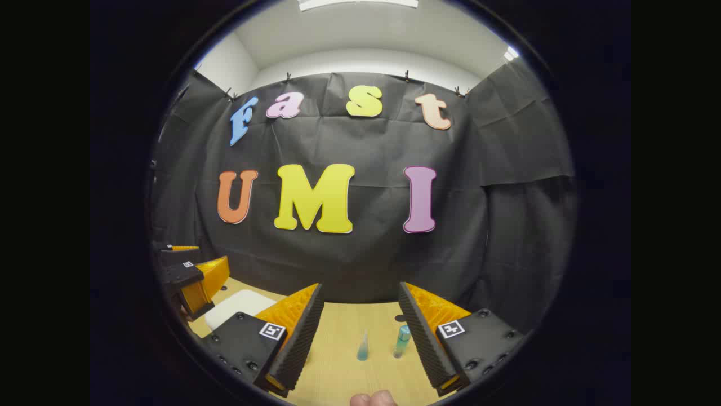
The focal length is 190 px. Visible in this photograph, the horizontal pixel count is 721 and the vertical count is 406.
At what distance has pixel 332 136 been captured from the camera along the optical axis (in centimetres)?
76.5

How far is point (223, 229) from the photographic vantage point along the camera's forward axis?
31.08 inches

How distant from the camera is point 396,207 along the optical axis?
774 millimetres

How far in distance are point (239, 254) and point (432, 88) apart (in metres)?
1.525

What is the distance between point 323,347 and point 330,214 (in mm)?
592

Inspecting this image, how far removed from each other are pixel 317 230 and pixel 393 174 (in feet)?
1.413

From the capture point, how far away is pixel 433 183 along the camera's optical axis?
2.549ft

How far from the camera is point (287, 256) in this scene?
79.7 centimetres

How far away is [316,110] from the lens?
0.761 m

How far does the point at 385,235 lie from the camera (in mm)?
781

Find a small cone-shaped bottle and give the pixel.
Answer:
(363, 346)

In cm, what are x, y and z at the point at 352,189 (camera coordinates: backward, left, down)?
(-77.4, 2.2, -15.1)

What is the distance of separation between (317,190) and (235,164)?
507 mm

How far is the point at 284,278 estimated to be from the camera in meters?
0.808

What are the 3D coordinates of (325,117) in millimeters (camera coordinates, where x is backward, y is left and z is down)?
(-758, 156, -563)

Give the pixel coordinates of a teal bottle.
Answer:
(401, 341)
